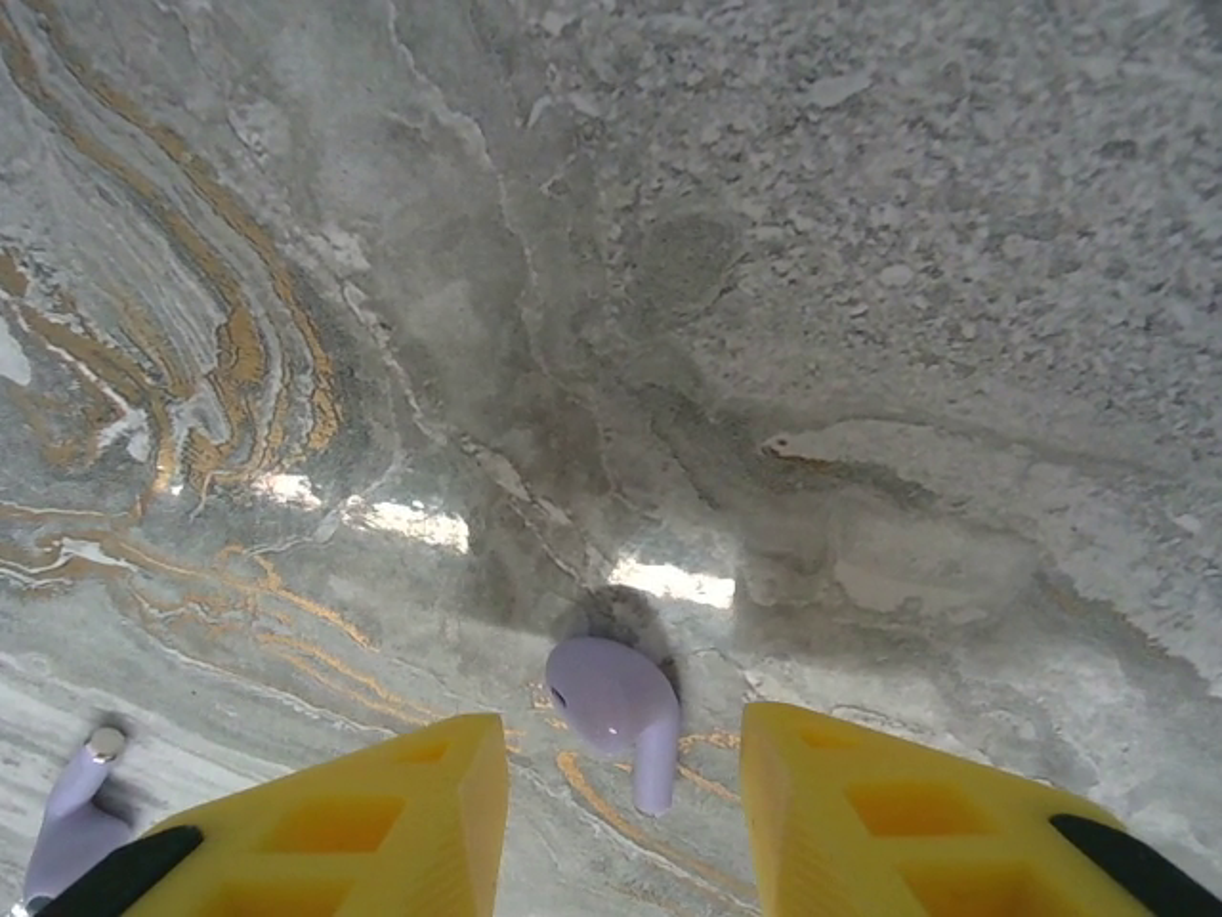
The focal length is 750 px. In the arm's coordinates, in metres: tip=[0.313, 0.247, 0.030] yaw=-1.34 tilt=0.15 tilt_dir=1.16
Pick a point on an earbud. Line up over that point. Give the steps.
Earbud: at (613, 696)
Where the gripper would land: (629, 697)
Gap right in the picture ≈ -0.002 m
Gap up in the picture ≈ 0.000 m
Picture right, in the arm's axes = (cos(yaw), sin(yaw)) = (cos(-1.34), sin(-1.34)) = (0.229, -0.973)
Picture up, in the arm's axes = (-sin(yaw), cos(yaw)) = (0.973, 0.229)
Move = gap right · picture right + gap up · picture up = -0.002 · (0.229, -0.973) + 0.000 · (0.973, 0.229) = (0.000, 0.002) m
New position = tip + move = (0.313, 0.247) + (0.000, 0.002) = (0.313, 0.249) m
Length of the move = √(0.000² + 0.002²) = 0.002 m
Already lined up (within 0.02 m)? 0.002 < 0.02, so yes
